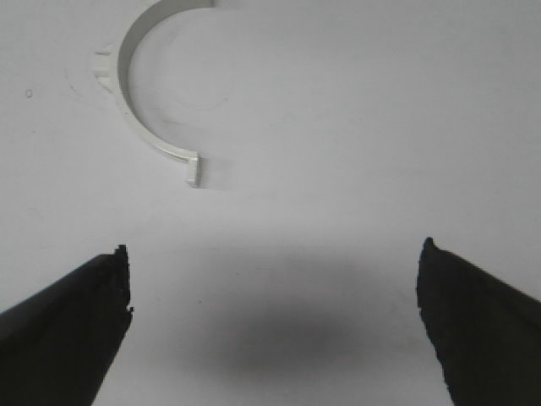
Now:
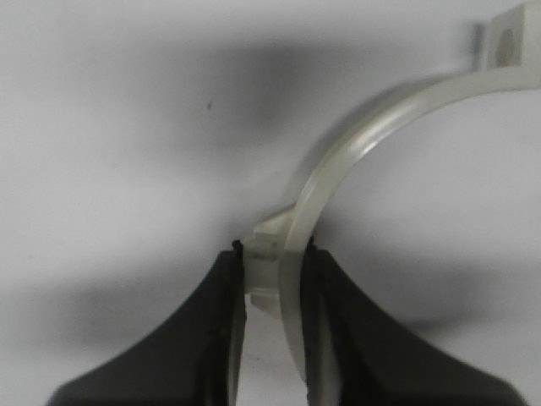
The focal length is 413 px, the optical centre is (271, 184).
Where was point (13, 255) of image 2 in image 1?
[468, 114]
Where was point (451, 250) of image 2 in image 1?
out of view
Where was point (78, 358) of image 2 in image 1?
[490, 161]
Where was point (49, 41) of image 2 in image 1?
[486, 39]
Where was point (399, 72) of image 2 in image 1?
out of view
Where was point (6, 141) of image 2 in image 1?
[469, 71]
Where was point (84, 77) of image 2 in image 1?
[498, 51]
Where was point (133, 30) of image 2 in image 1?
[515, 37]
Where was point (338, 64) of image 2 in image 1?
out of view
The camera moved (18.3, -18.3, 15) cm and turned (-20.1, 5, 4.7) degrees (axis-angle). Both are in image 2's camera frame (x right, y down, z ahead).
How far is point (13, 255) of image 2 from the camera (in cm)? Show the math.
Same point in image 1: (468, 114)
Lens distortion: small
With the camera's turn undone = (468, 114) rotated by (20.1, -5, -4.7) degrees = (436, -62)
Disparity in x = 436 - 13 = 423 px
Pixels from centre = 436 - 271 = 165 px
Depth = (focal length · move right - pixels from centre · move ahead) / disparity = (413 · 18.3 - 165 · 15) / 423 = (7557.9 - 2475) / 423 = 5082.9 / 423 = 12.0 cm
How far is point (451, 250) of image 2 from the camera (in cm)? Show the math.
Same point in image 1: out of view, so can't triangulate
Depth ≈ 14.2 cm
